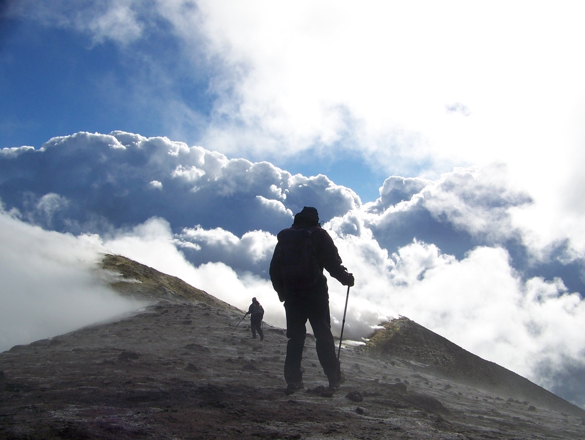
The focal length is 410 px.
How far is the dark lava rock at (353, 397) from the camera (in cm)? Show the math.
Edge pixels: (345, 396), (363, 399)
True span ~ 24.0 cm
Apparent span = sqrt((363 - 345)**2 + (399 - 396)**2) = 18 px
Distance = focal length * true span / apparent span = 410 * 24.0 / 18 = 546.7 cm
